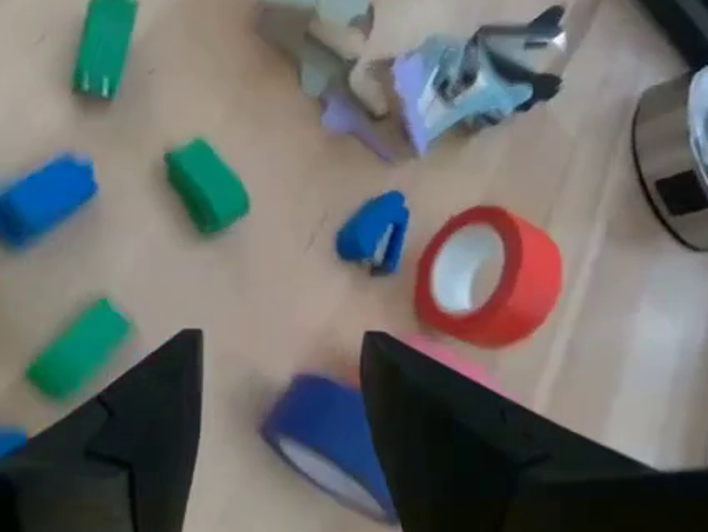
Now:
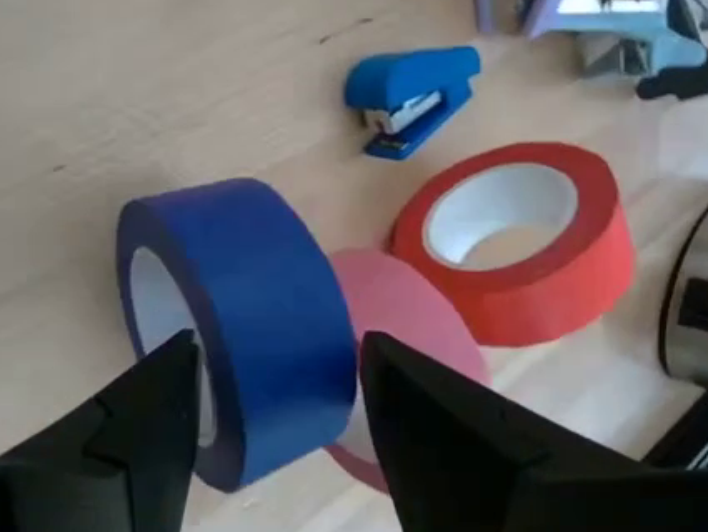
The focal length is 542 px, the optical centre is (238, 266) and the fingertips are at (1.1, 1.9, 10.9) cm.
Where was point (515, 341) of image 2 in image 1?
[521, 333]
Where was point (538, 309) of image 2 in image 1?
[522, 310]
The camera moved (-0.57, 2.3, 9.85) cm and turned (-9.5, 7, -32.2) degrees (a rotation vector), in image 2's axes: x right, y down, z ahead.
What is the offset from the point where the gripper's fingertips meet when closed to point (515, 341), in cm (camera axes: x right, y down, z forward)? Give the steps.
Same point in image 1: (521, 333)
Lens distortion: small
With the camera's turn undone = (521, 333) rotated by (9.5, -7, 32.2) degrees = (390, 359)
Shift in x = 390 - 515 = -125 px
Pixels from centre = 390 - 238 = 152 px
Depth = (focal length × move right - pixels from centre × move ahead) / shift = (542 × (-0.57) - 152 × 9.85) / (-125) = (-308.94 - 1497.2) / (-125) = -1806.14 / (-125) = 14.4 cm
Right of the camera = (x - centre x) × depth / focal length = (515 - 238) × 14.4 / 542 = 7.4 cm
Down from the camera = (y - centre y) × depth / focal length = (341 - 266) × 14.4 / 542 = 2.0 cm
Offset = (right, down, depth) - fingertips = (7.4, 2.0, 14.4) - (1.1, 1.9, 10.9) = (6.3, 0.1, 3.5) cm
Between the fingers? no
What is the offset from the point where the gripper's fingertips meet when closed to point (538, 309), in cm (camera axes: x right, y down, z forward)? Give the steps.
Same point in image 1: (522, 310)
Lens distortion: small
With the camera's turn undone = (522, 310) rotated by (9.5, -7, 32.2) degrees = (403, 342)
Shift in x = 403 - 538 = -135 px
Pixels from centre = 403 - 238 = 165 px
Depth = (focal length × move right - pixels from centre × move ahead) / shift = (542 × (-0.57) - 165 × 9.85) / (-135) = (-308.94 - 1625.25) / (-135) = -1934.19 / (-135) = 14.3 cm
Right of the camera = (x - centre x) × depth / focal length = (538 - 238) × 14.3 / 542 = 7.9 cm
Down from the camera = (y - centre y) × depth / focal length = (309 - 266) × 14.3 / 542 = 1.1 cm
Offset = (right, down, depth) - fingertips = (7.9, 1.1, 14.3) - (1.1, 1.9, 10.9) = (6.8, -0.8, 3.4) cm
Between the fingers? no
